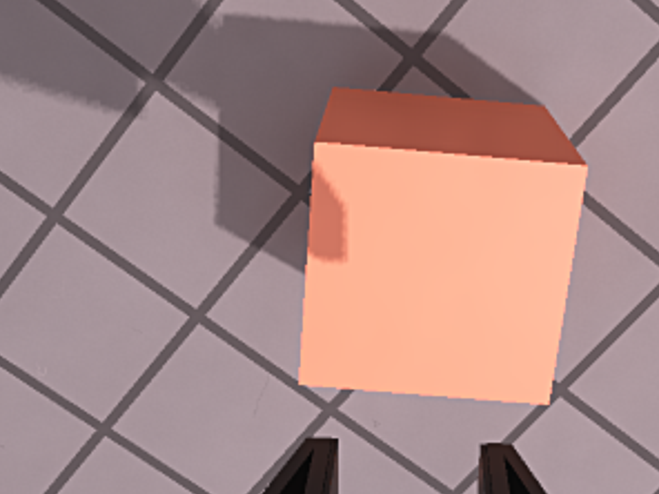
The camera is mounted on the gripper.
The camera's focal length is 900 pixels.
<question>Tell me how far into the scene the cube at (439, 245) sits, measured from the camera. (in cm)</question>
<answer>18.3 centimeters.</answer>
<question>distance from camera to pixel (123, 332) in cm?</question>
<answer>25.6 centimeters.</answer>
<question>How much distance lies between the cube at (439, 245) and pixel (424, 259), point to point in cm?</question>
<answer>0.4 centimeters.</answer>
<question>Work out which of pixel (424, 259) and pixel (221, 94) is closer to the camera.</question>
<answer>Pixel (424, 259).</answer>
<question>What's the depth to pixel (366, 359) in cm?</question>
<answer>19.3 centimeters.</answer>
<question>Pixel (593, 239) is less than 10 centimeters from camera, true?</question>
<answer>Nope.</answer>
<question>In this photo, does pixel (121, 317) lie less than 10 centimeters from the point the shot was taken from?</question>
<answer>Nope.</answer>
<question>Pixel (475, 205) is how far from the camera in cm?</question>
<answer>17.9 centimeters.</answer>
